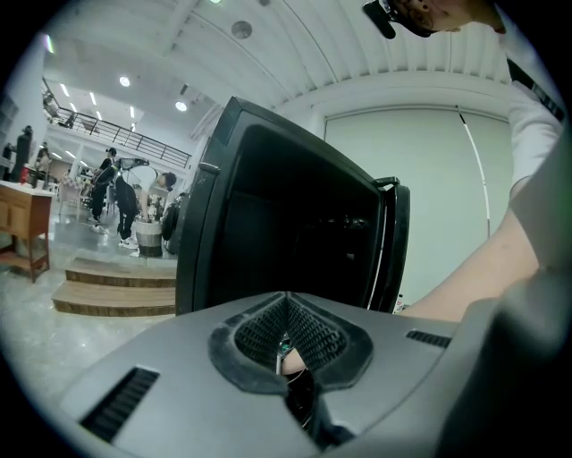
Taking depth into account, the point at (258, 107) and the fridge at (269, 224) are 0.378 m apart.
Taking the fridge at (269, 224) as the reference, the point at (357, 123) is farther away by 0.934 m.
The camera sees the point at (244, 207) at a depth of 0.448 m.
By my estimate, the point at (193, 117) is 4.158 m from the camera.
The point at (172, 275) sits 1.240 m from the camera.
For the point at (346, 181) versus the point at (258, 107), closer to the camera is the point at (258, 107).
The z-distance from the camera to the point at (176, 156) is 5.154 m.
